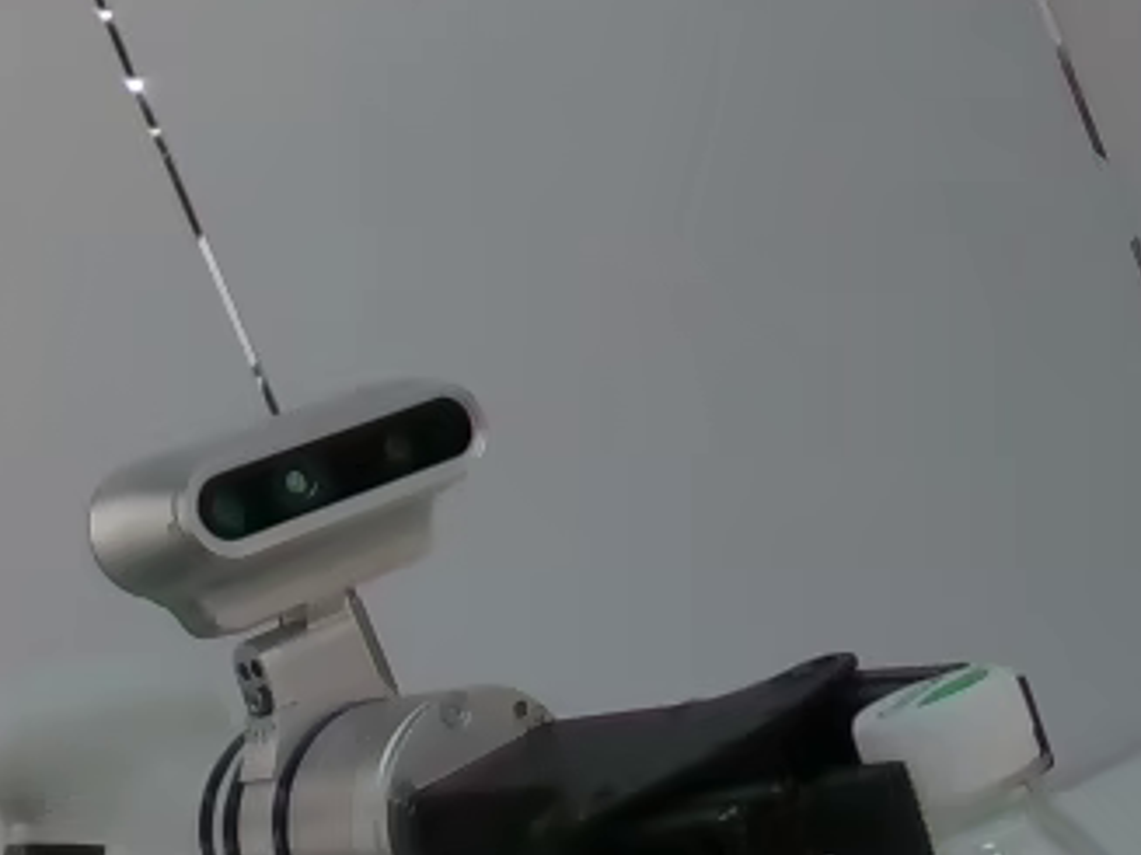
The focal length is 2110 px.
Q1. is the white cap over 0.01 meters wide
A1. Yes.

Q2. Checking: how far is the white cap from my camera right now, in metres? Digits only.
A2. 0.392

